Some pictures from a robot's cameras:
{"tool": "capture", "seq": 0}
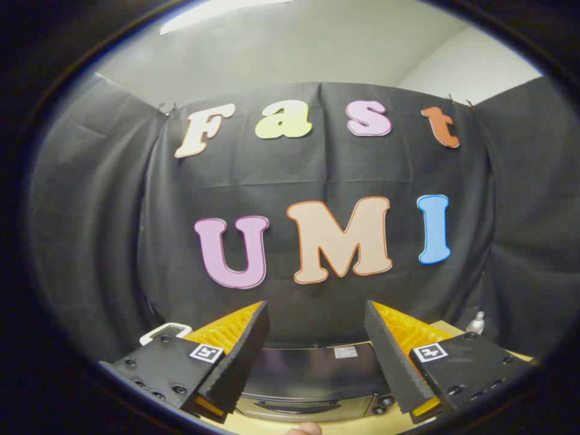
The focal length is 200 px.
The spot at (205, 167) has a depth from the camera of 70 centimeters.
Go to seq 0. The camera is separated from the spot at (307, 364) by 42 centimeters.
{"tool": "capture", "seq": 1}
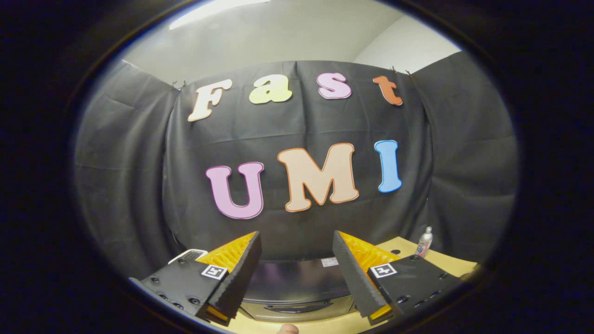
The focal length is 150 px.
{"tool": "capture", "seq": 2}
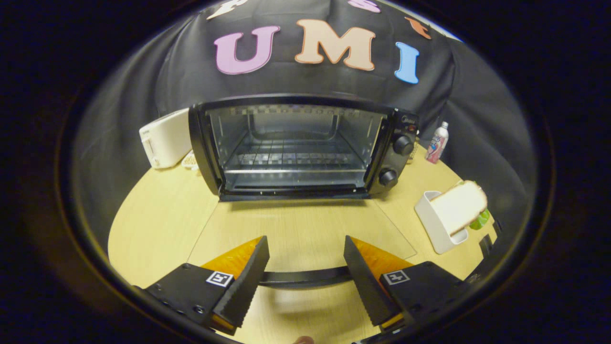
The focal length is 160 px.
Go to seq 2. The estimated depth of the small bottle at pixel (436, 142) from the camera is 44 centimeters.
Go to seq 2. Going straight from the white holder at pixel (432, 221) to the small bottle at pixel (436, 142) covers 44 centimeters.
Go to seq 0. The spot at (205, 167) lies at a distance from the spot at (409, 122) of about 87 centimeters.
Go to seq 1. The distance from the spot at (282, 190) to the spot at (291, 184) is 5 centimeters.
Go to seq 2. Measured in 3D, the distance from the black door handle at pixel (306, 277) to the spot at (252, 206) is 16 centimeters.
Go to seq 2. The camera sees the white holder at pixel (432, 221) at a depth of 21 centimeters.
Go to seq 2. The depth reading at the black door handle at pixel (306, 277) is 14 centimeters.
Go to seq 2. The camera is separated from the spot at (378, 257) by 10 centimeters.
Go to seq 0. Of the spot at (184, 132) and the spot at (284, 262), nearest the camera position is the spot at (284, 262).
